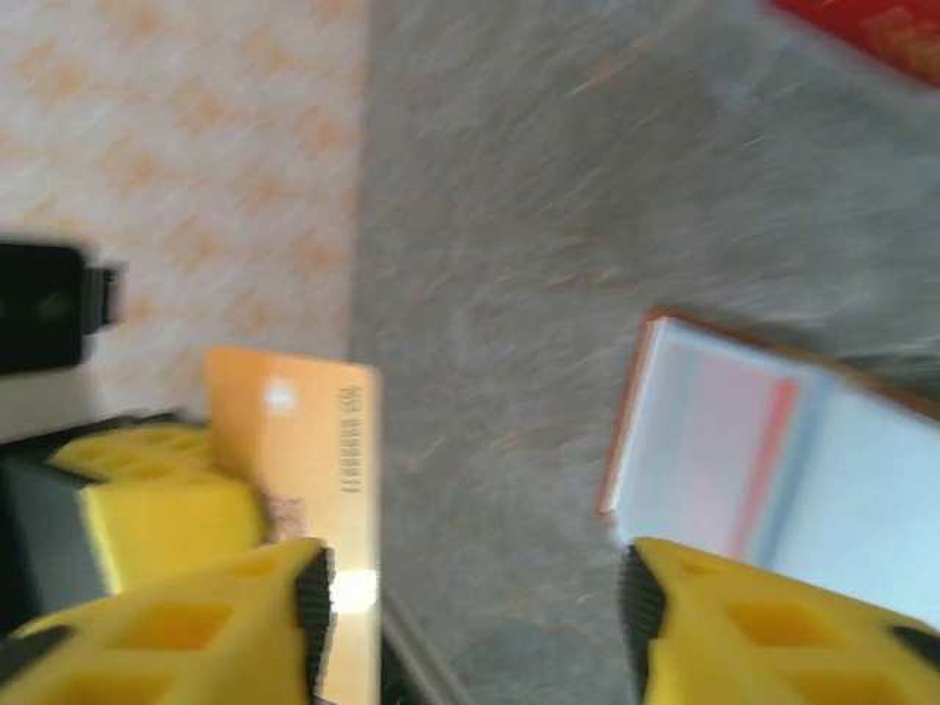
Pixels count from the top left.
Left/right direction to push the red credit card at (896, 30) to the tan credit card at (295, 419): left.
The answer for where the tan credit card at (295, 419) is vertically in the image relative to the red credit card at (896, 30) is down.
